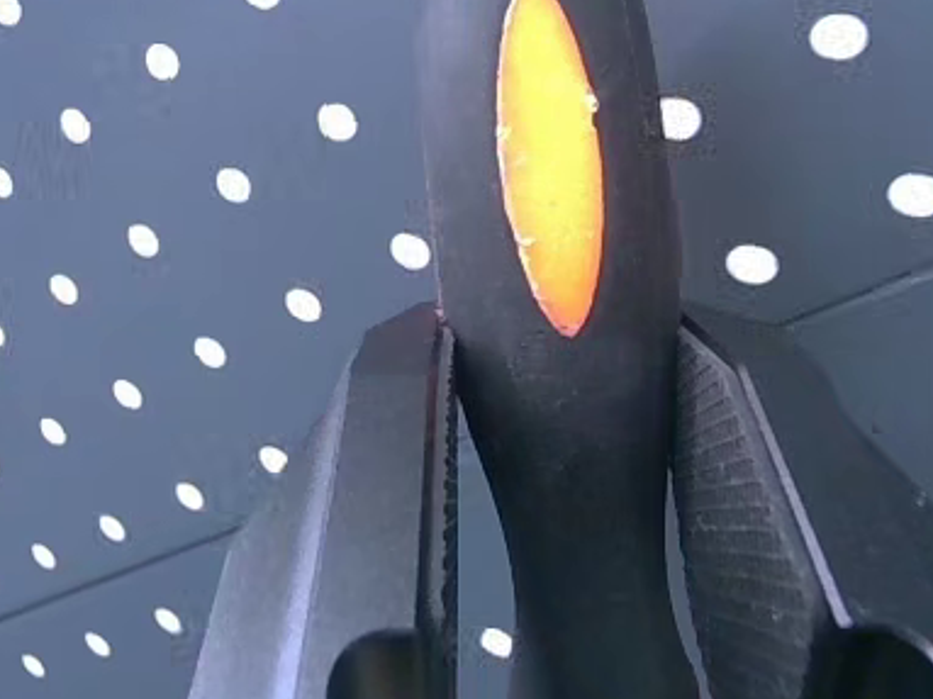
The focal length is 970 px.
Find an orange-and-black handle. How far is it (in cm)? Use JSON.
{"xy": [551, 312], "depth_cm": 8.4}
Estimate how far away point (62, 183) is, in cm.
18.1
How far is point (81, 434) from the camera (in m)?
0.196
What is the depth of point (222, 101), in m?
0.165
